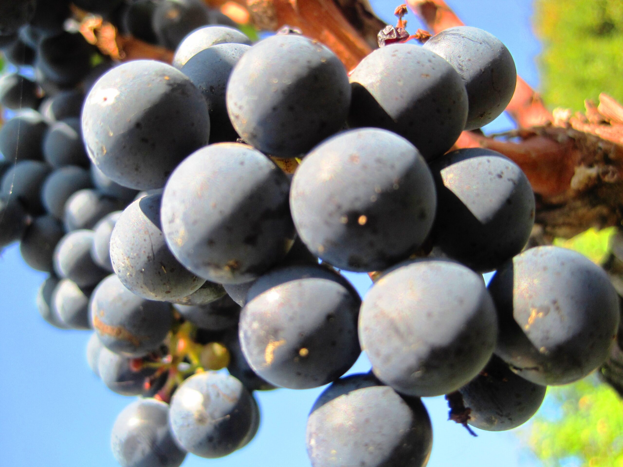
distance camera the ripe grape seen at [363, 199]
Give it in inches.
about 2.5 inches
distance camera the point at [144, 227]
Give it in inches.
about 3.0 inches
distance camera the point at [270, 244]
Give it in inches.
about 2.7 inches
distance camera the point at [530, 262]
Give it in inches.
about 2.7 inches
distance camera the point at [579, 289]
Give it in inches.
about 2.6 inches
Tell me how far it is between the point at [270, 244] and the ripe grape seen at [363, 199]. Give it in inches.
about 0.5 inches
